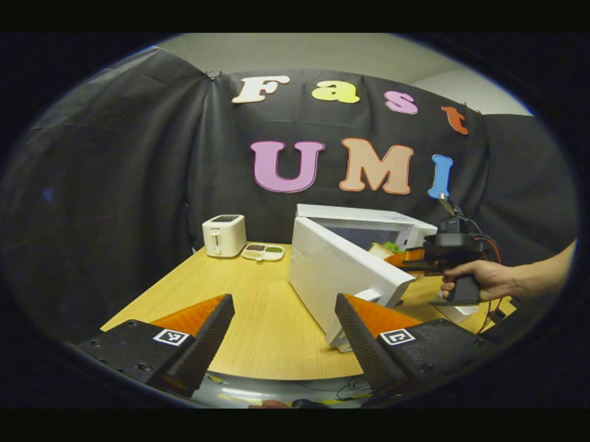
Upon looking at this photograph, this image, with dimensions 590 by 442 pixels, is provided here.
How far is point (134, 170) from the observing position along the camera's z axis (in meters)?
0.499

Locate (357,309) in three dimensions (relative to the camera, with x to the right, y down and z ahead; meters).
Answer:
(0.042, 0.067, 0.114)

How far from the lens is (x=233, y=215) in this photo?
835mm

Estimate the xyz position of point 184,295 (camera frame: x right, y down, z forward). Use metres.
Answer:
(-0.288, 0.223, 0.422)

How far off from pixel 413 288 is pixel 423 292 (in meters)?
0.039

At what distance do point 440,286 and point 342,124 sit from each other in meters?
0.826

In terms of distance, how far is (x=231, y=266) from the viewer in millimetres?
638

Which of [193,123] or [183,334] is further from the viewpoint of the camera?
[193,123]

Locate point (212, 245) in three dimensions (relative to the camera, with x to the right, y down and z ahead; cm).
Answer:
(-29.3, 10.0, 64.8)

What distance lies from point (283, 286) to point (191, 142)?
78.6 cm

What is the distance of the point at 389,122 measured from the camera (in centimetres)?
72.6

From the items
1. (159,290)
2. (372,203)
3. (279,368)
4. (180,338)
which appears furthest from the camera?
(372,203)

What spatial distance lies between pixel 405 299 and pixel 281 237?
593mm

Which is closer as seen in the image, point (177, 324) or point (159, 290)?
point (177, 324)

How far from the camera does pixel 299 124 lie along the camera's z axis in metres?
0.747

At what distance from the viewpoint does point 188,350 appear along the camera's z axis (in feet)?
0.198

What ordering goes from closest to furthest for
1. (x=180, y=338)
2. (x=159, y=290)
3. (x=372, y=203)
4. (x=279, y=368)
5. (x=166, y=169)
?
(x=180, y=338) → (x=279, y=368) → (x=159, y=290) → (x=166, y=169) → (x=372, y=203)

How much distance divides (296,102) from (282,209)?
0.550m

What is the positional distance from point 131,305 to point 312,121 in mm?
965

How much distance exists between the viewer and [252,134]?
0.764m

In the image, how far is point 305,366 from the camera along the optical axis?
0.250 meters

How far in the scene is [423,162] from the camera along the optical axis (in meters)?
0.768
